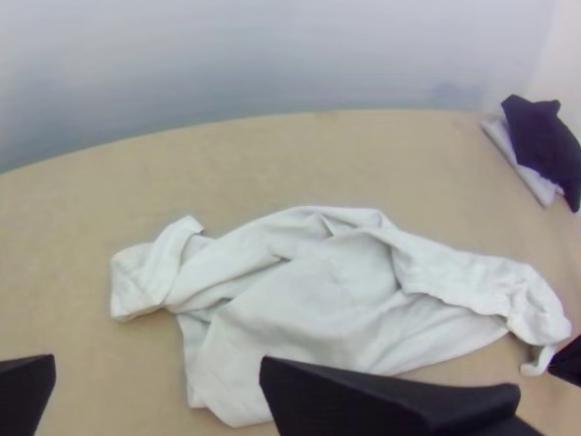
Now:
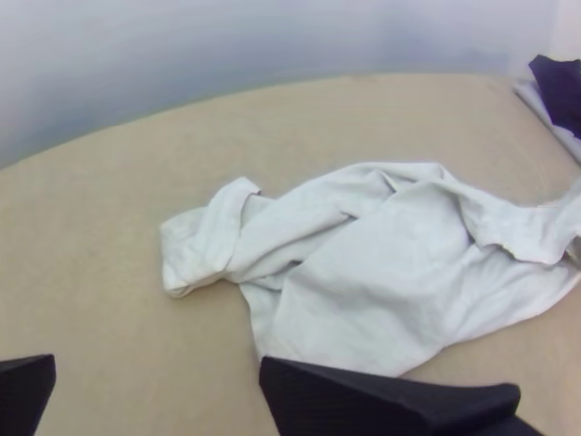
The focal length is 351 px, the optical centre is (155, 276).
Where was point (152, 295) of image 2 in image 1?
[102, 319]
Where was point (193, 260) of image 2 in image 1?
[135, 292]
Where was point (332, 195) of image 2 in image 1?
[268, 237]
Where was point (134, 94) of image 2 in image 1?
[104, 116]
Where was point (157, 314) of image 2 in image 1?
[104, 336]
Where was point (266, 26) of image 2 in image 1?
[236, 56]
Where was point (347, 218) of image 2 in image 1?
[279, 260]
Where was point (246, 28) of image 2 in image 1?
[217, 58]
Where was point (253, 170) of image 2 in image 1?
[203, 206]
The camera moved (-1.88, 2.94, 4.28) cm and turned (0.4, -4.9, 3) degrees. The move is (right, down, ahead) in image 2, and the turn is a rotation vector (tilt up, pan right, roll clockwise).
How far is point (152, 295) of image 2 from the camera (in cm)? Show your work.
Match in image 1: (102, 319)
Lens distortion: small
Corrected for the turn = (102, 319) rotated by (-0.4, 4.9, -3) degrees = (135, 323)
Parallax in y = 323 - 295 = 28 px
Pixels from centre = 323 - 276 = 47 px
Depth = (focal length * move down - pixels from centre * move ahead) / parallax = (351 * 2.94 - 47 * 4.28) / 28 = (1031.94 - 201.16) / 28 = 830.78 / 28 = 29.7 cm
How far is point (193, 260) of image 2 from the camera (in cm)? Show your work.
Match in image 1: (135, 292)
Lens distortion: small
Corrected for the turn = (135, 292) rotated by (-0.4, 4.9, -3) degrees = (166, 295)
Parallax in y = 295 - 260 = 35 px
Pixels from centre = 295 - 276 = 19 px
Depth = (focal length * move down - pixels from centre * move ahead) / parallax = (351 * 2.94 - 19 * 4.28) / 35 = (1031.94 - 81.32) / 35 = 950.62 / 35 = 27.2 cm
